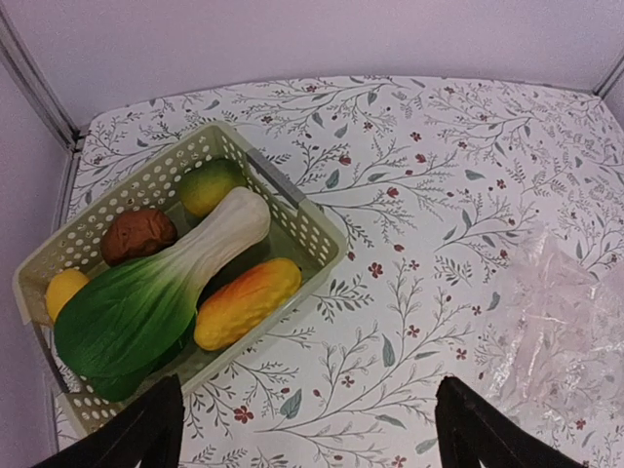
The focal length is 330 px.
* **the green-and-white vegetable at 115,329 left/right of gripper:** Left.
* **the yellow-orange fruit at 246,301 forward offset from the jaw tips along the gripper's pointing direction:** 16.4 cm.
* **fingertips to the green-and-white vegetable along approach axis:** 11.3 cm.
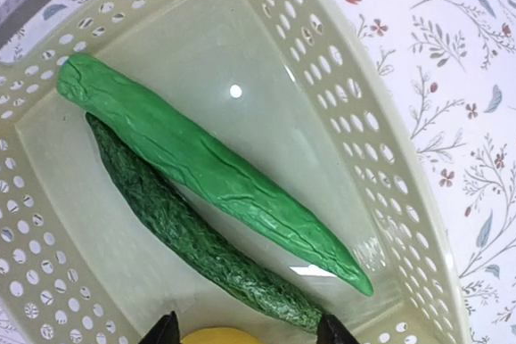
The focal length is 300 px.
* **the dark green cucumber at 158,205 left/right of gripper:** Left.
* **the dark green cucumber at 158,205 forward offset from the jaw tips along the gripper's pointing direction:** 7.7 cm.
